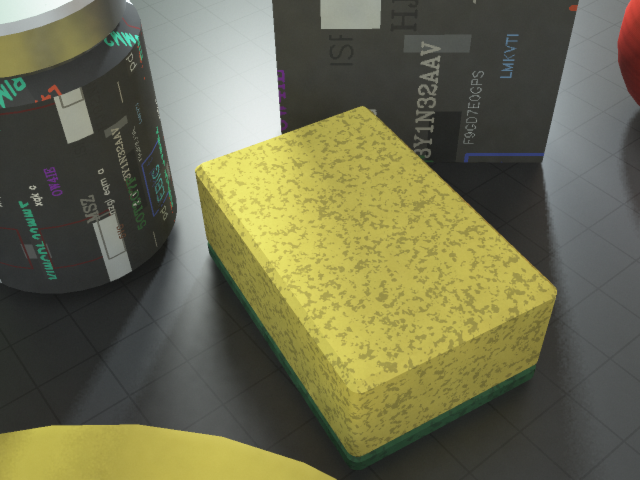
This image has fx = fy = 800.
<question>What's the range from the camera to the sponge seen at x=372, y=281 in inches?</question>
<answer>8.1 inches, roughly.</answer>
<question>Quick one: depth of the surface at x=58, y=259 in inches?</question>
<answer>9.4 inches from the camera.</answer>
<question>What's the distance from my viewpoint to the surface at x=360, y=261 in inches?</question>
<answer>It's 8.3 inches away.</answer>
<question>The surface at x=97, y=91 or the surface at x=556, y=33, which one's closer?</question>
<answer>That's the surface at x=97, y=91.</answer>
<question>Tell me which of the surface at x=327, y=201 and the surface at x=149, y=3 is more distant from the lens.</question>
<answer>The surface at x=149, y=3 sits farther back.</answer>
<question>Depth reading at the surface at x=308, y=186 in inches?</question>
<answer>Its depth is about 9.2 inches.</answer>
